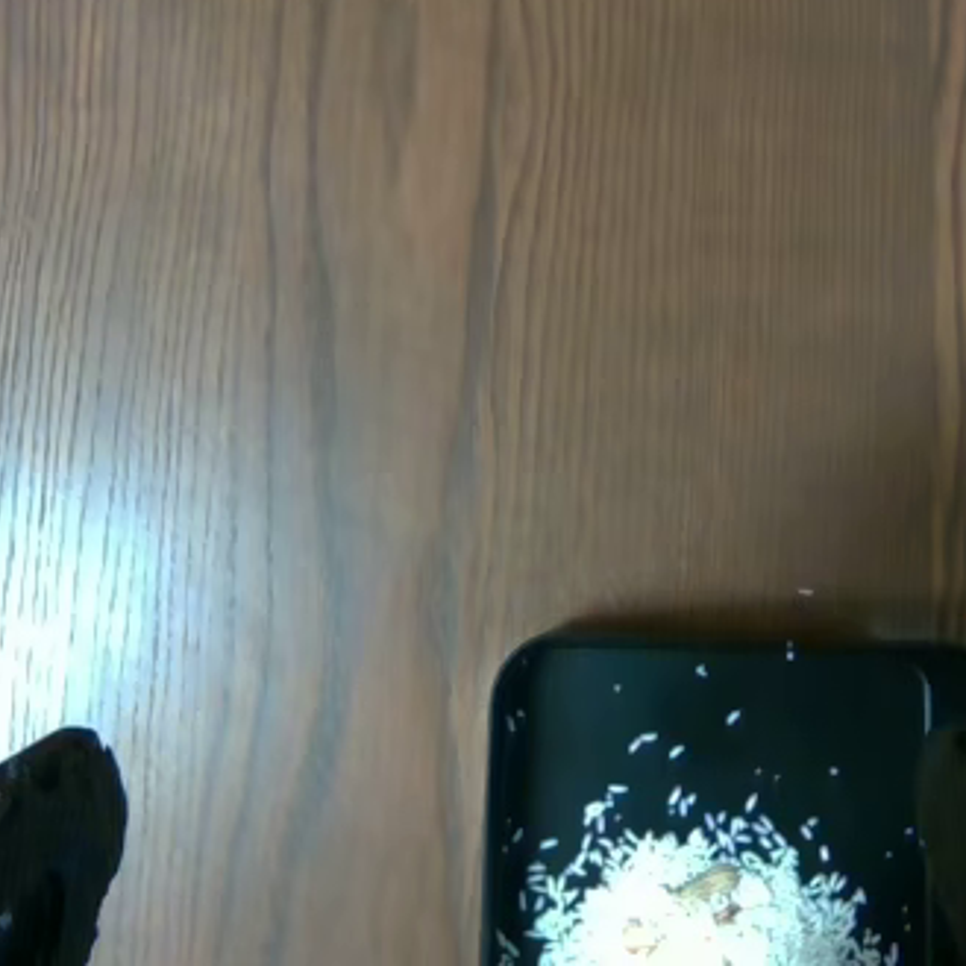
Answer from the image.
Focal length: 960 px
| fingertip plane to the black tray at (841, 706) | 22 cm |
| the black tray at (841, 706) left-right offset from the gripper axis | 13 cm to the right |
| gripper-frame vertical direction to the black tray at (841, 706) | down |
